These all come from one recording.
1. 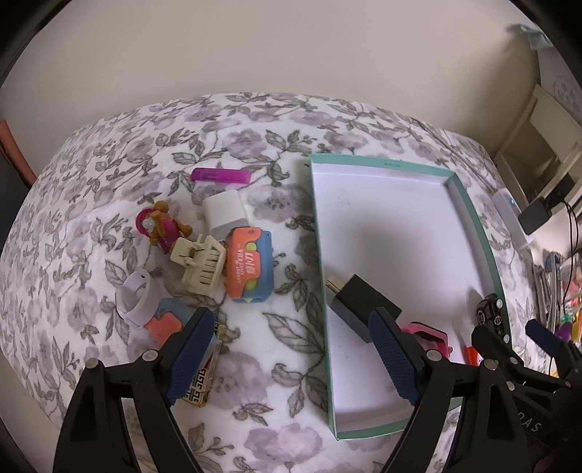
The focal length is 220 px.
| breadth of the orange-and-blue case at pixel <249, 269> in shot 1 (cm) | 4.2 |
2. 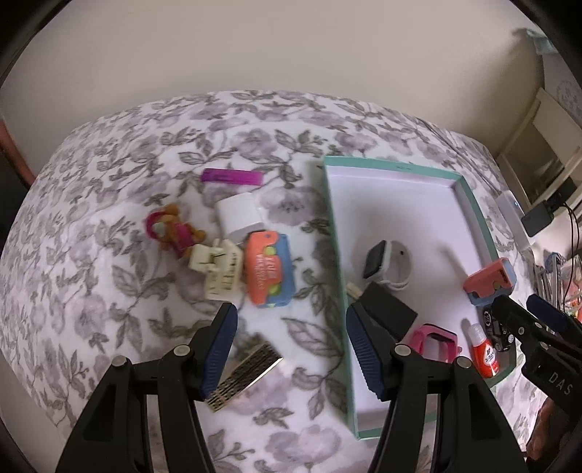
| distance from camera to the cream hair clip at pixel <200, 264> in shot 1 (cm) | 16.9 |
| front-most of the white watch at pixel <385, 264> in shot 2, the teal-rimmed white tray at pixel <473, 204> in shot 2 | white watch |
